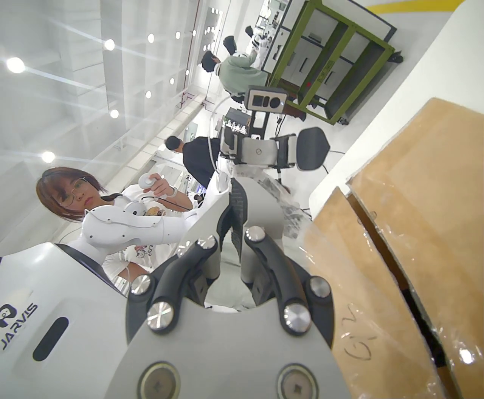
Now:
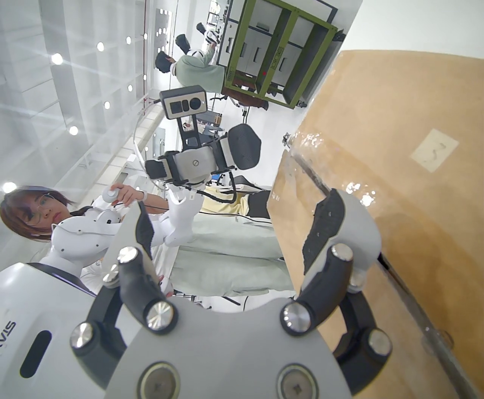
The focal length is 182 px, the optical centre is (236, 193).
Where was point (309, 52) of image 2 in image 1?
[359, 69]
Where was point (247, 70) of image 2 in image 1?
[291, 79]
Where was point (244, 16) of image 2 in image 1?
[298, 25]
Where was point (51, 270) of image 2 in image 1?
[77, 255]
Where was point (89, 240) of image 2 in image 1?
[117, 229]
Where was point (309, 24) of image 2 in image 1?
[364, 41]
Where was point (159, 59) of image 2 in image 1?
[205, 58]
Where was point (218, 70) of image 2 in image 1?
[260, 75]
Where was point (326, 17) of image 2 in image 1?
[383, 36]
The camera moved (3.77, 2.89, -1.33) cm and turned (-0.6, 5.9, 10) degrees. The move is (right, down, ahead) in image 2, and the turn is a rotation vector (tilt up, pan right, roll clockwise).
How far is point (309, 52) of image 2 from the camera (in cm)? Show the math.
In image 1: (359, 69)
Lens distortion: too large to triangulate
Depth ~ 126.1 cm
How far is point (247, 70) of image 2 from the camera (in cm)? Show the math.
In image 1: (291, 79)
Lens distortion: too large to triangulate
Depth ~ 152.7 cm
